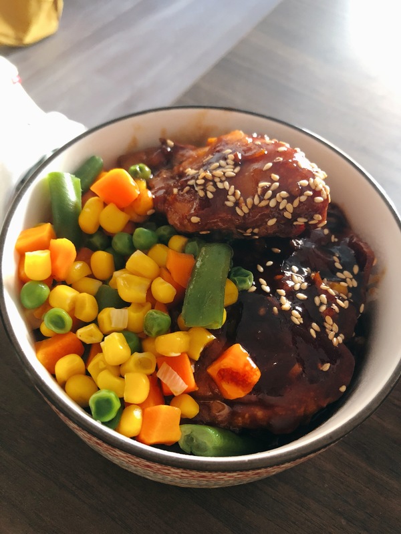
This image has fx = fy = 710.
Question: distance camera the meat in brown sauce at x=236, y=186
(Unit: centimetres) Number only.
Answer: 23.4

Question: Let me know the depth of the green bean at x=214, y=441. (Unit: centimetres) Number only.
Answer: 20.9

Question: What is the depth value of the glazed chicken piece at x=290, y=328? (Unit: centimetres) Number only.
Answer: 22.3

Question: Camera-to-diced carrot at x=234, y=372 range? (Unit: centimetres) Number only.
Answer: 21.5

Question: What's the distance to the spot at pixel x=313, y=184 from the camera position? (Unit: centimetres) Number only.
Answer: 23.1

